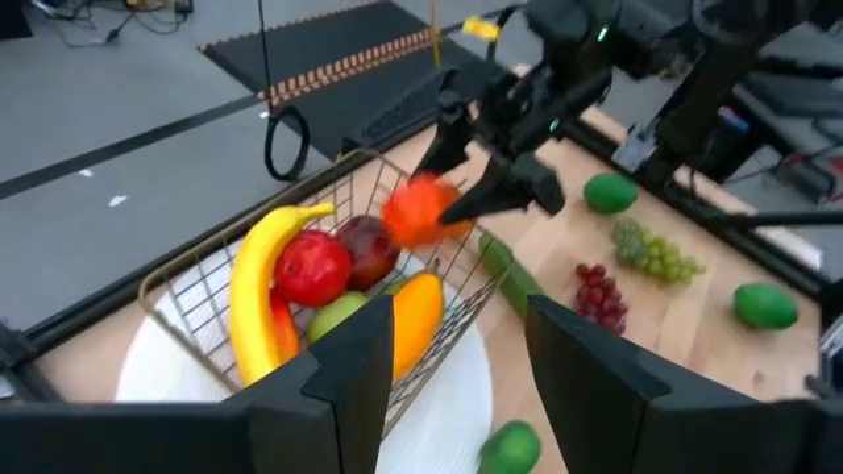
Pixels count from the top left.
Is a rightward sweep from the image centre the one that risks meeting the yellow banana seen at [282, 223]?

no

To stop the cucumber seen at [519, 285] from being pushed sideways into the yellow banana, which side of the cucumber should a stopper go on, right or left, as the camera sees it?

left

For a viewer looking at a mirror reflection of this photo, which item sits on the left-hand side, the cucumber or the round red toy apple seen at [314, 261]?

the cucumber

